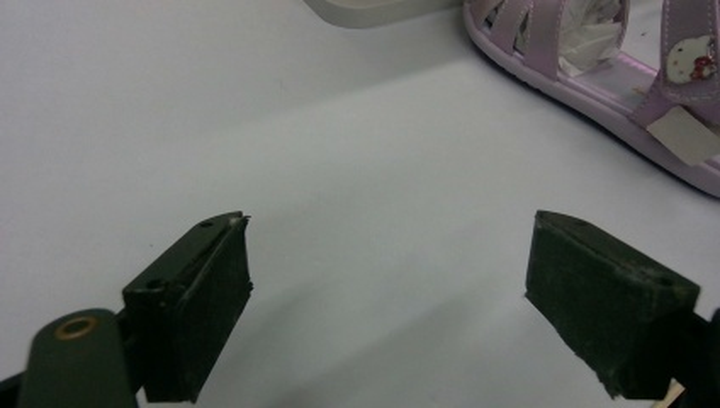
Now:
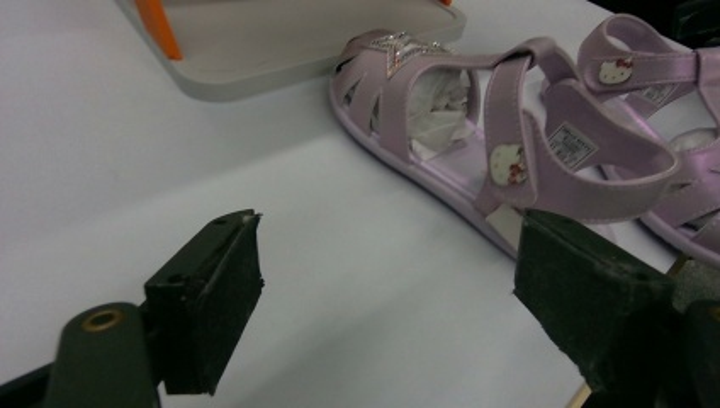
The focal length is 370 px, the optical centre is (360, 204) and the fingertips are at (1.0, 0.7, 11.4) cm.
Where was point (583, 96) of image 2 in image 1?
out of view
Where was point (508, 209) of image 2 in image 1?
[678, 114]
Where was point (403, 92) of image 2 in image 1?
[558, 3]
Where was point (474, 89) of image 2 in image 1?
[625, 9]
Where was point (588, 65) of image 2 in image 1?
out of view
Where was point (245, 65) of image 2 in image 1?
out of view
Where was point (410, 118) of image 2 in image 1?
[562, 31]
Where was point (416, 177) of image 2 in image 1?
[561, 95]
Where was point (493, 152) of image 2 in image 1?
[672, 49]
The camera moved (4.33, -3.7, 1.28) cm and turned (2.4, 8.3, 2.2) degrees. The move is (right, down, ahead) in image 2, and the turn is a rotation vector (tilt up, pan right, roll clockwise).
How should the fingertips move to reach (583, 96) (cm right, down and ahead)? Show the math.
Same point in image 1: out of view, so can't triangulate
Estimated depth ≈ 16.2 cm
Right of the camera ≈ 9.9 cm
Down from the camera ≈ -4.8 cm
Offset = (right, down, depth) − fingertips = (9.9, -4.8, 16.2) − (1.0, 0.7, 11.4) = (8.9, -5.5, 4.8) cm
Between the fingers? no
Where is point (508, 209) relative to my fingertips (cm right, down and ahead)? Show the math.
Same point in image 1: (678, 114)
Lens distortion: small
With the camera's turn undone = (678, 114) rotated by (-2.4, -8.3, -2.2) degrees = (589, 129)
Disparity in x = 589 − 508 = 81 px
Pixels from centre = 589 − 360 = 229 px
Depth = (focal length × move right − pixels from centre × move ahead) ÷ disparity = (370 × 4.33 − 229 × 1.28) ÷ 81 = (1602.1 − 293.12) ÷ 81 = 1308.98 ÷ 81 = 16.2 cm
Right of the camera = (x − centre x) × depth ÷ focal length = (508 − 360) × 16.2 ÷ 370 = 6.5 cm
Down from the camera = (y − centre y) × depth ÷ focal length = (209 − 204) × 16.2 ÷ 370 = 0.2 cm
Offset = (right, down, depth) − fingertips = (6.5, 0.2, 16.2) − (1.0, 0.7, 11.4) = (5.5, -0.5, 4.8) cm
Between the fingers? no
